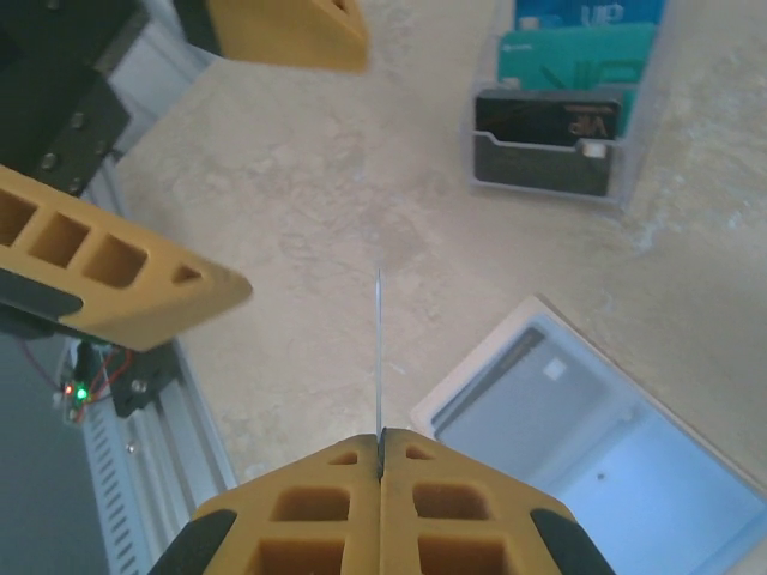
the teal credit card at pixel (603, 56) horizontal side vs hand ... right
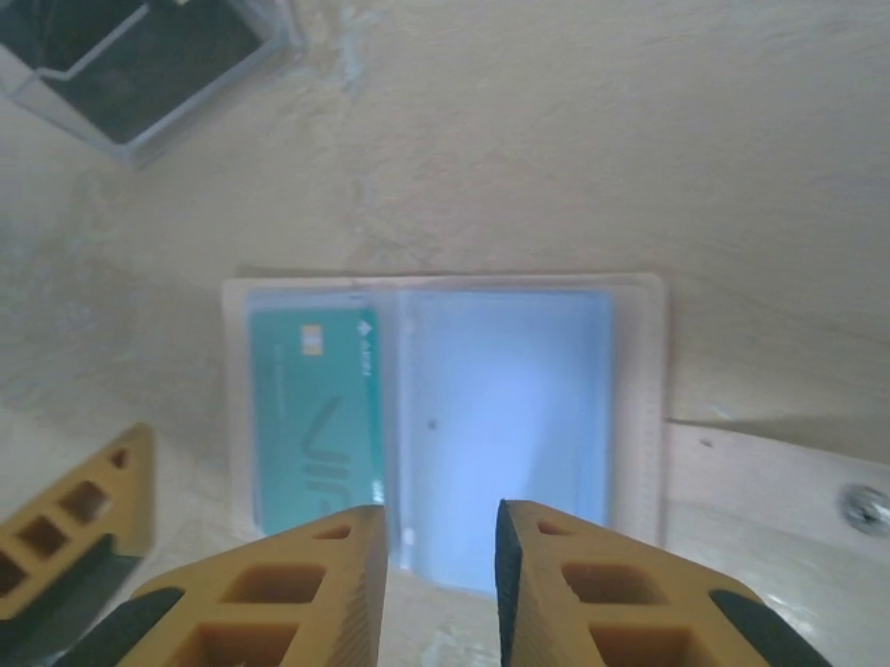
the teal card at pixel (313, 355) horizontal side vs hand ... left
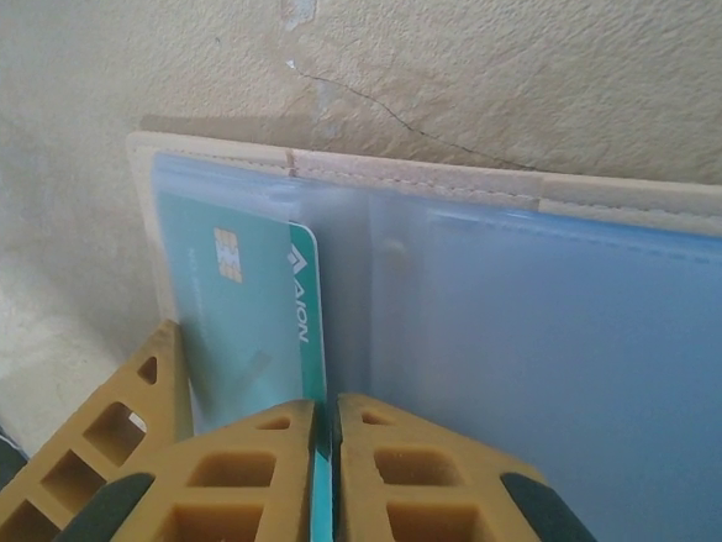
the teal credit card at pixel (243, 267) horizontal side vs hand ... left
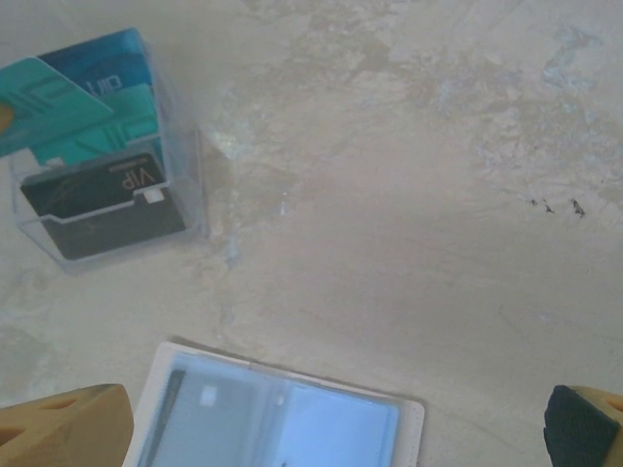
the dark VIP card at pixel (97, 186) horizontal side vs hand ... left
